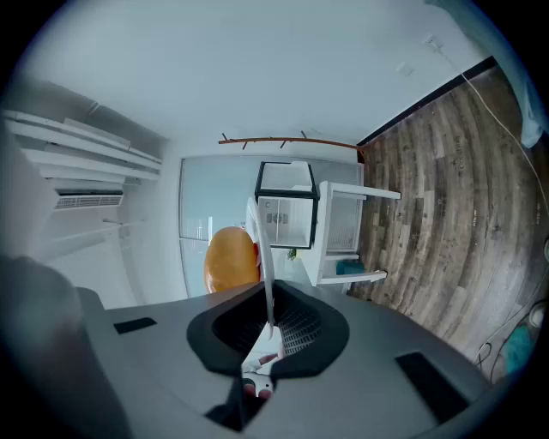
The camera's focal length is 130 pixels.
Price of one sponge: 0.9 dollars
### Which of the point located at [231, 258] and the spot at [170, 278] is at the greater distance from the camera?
spot at [170, 278]

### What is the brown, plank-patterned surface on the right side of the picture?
It is a wood-look floor.

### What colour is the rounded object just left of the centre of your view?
Orange-yellow

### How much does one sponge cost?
One sponge costs 0.9 dollars.

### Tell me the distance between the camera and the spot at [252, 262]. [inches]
4.8

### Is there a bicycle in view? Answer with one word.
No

